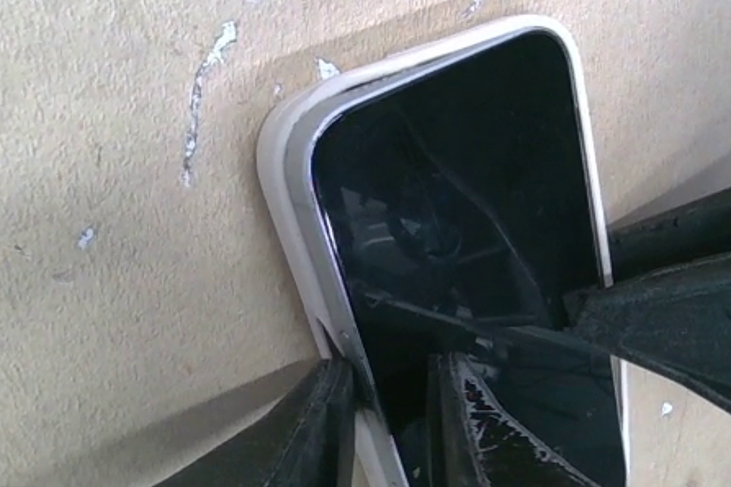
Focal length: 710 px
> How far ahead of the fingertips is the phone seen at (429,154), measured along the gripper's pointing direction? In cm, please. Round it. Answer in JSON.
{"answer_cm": 3}
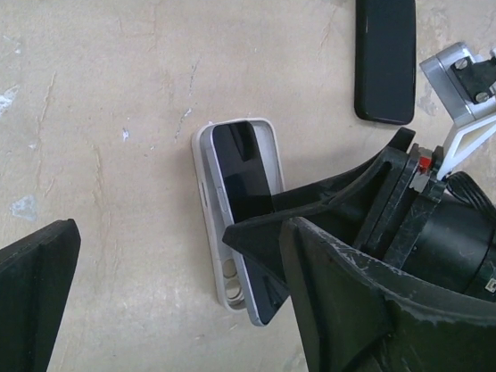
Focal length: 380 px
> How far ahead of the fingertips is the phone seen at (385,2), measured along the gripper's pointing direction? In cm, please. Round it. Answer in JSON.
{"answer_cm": 30}
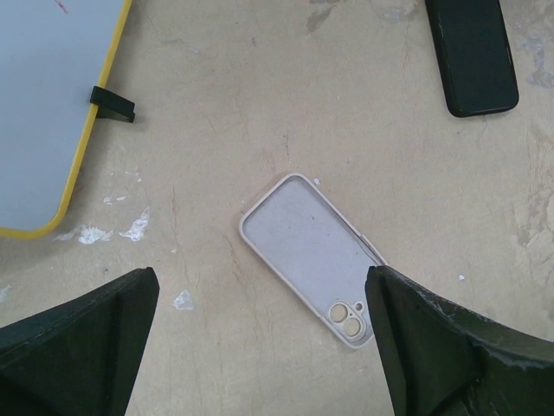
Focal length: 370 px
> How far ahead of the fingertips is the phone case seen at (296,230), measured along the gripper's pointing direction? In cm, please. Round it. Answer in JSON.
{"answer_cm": 12}
